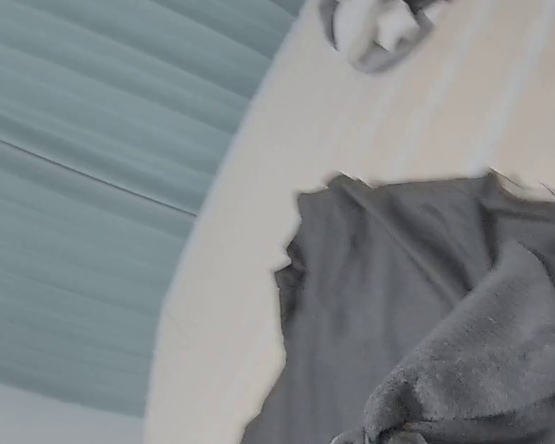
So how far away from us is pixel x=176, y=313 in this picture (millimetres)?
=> 1192
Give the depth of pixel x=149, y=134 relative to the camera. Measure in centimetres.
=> 161.5
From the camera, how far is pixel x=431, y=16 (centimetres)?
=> 30.1
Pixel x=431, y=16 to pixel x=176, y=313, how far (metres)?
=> 1.117
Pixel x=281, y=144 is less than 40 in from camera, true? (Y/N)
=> Y.
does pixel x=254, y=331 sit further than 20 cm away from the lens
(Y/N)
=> Y.
